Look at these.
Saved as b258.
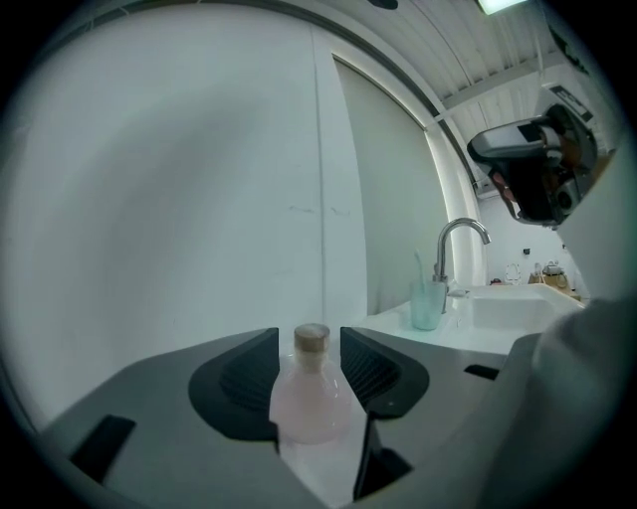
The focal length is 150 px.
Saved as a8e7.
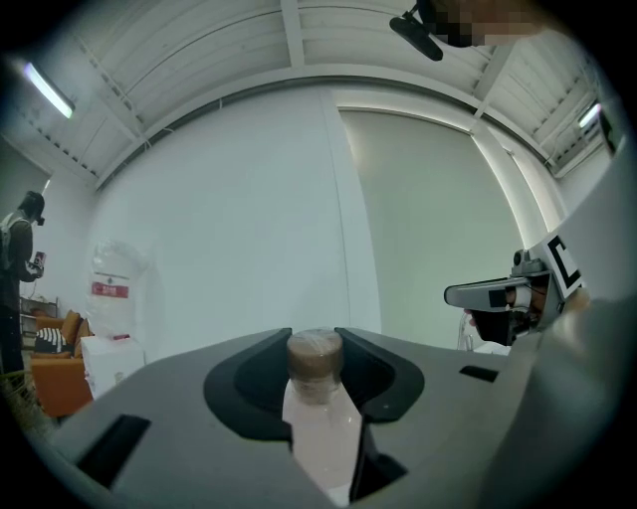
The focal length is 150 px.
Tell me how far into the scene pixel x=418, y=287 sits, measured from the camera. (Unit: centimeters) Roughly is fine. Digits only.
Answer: 61
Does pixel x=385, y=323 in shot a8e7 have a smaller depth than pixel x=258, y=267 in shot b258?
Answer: No
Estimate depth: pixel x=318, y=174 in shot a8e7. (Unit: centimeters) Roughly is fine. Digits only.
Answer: 58
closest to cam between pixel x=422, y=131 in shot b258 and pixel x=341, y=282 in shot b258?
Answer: pixel x=341, y=282 in shot b258
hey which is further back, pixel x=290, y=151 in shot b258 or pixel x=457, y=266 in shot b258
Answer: pixel x=457, y=266 in shot b258
